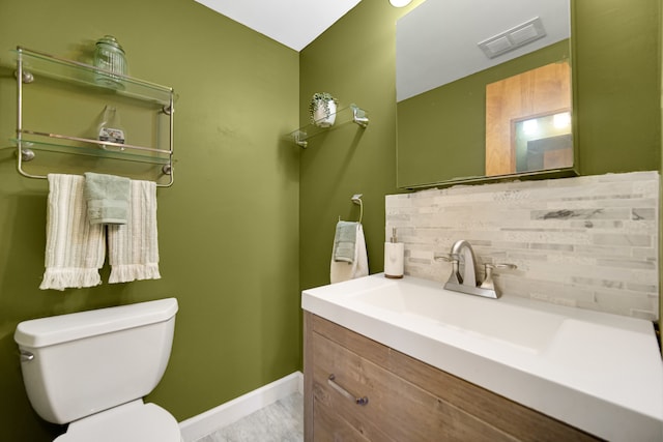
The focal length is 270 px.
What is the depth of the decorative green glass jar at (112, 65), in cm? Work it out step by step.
Edges: (110, 35), (109, 87)
Real size ~ 21.8 cm
Size in the image = sqrt((110 - 109)**2 + (87 - 35)**2) = 52 px
Depth = focal length * real size / size in the image = 270 * 21.8 / 52 = 113.2 cm
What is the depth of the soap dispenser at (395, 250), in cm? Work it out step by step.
Edges: (394, 227), (394, 278)
Real size ~ 21.8 cm
Size in the image = 278 - 227 = 51 px
Depth = focal length * real size / size in the image = 270 * 21.8 / 51 = 115.4 cm
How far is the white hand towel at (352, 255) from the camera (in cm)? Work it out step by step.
Edges: (349, 221), (348, 280)
Real size ~ 29.3 cm
Size in the image = sqrt((349 - 348)**2 + (280 - 221)**2) = 59 px
Depth = focal length * real size / size in the image = 270 * 29.3 / 59 = 134.1 cm
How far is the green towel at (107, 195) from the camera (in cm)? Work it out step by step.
Edges: (107, 174), (107, 224)
Real size ~ 19.4 cm
Size in the image = 224 - 174 = 50 px
Depth = focal length * real size / size in the image = 270 * 19.4 / 50 = 104.8 cm
